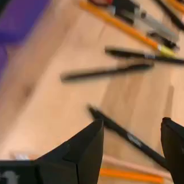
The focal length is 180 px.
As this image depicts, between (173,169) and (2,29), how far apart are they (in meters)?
0.24

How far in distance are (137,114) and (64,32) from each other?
0.546ft

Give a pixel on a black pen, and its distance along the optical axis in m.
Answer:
(127, 138), 0.230 m

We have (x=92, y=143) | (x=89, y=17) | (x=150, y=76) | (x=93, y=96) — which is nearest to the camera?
(x=92, y=143)

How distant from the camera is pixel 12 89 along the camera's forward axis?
242 mm

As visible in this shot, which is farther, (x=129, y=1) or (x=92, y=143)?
(x=129, y=1)

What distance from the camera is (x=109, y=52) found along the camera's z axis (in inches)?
11.26

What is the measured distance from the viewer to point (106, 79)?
0.27m

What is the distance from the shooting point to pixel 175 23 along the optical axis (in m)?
0.34

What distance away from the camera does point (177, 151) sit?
7.8 cm

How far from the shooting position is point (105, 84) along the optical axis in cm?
26.2

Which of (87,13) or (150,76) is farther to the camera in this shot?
(87,13)

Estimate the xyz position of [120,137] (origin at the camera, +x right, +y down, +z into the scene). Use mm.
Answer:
(37, 58, 232)

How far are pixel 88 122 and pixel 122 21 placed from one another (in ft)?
0.62

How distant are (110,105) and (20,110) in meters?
0.11

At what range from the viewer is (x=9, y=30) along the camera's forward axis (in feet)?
0.80

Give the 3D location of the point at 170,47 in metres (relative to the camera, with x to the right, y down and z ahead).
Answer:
(0.136, -0.077, 0.304)

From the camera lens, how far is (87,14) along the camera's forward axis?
315 millimetres
